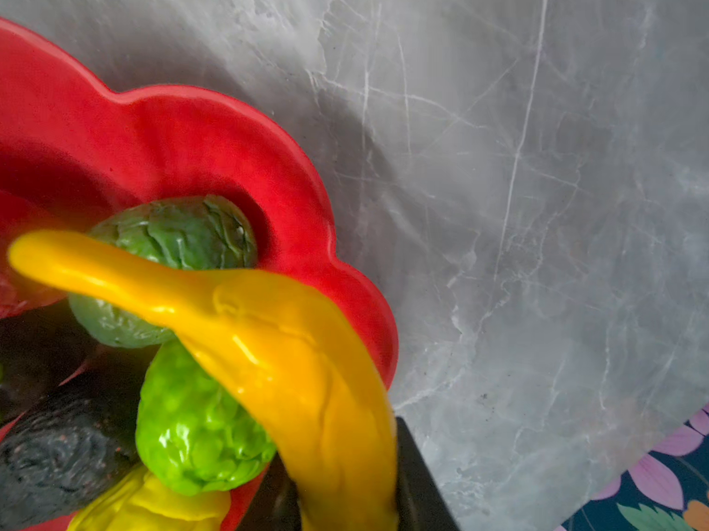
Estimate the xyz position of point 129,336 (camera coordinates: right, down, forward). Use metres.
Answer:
(-0.084, 0.025, 0.113)

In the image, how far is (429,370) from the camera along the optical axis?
221 millimetres

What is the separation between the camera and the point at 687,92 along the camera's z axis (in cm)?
19.9

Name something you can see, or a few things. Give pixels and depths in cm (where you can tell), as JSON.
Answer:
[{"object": "red flower-shaped plate", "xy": [215, 127], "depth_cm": 10.8}, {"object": "yellow banana", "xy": [263, 335]}]

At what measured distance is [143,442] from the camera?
118 mm

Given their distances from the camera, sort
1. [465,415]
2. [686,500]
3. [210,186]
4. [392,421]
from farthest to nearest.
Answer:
[686,500]
[465,415]
[210,186]
[392,421]

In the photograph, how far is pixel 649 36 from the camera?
181mm

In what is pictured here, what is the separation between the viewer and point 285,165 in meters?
0.115

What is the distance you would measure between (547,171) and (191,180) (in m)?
0.198

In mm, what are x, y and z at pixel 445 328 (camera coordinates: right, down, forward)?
(60, 39, 213)

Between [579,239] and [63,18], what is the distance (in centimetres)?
29.4

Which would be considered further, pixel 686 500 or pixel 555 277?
pixel 686 500

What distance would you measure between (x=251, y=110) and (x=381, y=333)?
101 millimetres

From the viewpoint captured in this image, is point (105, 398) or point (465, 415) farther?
point (465, 415)

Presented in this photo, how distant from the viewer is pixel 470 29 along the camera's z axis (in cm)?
15.7

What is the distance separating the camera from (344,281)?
0.134 m

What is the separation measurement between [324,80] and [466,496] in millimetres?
315

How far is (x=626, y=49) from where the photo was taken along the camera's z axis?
0.180 m
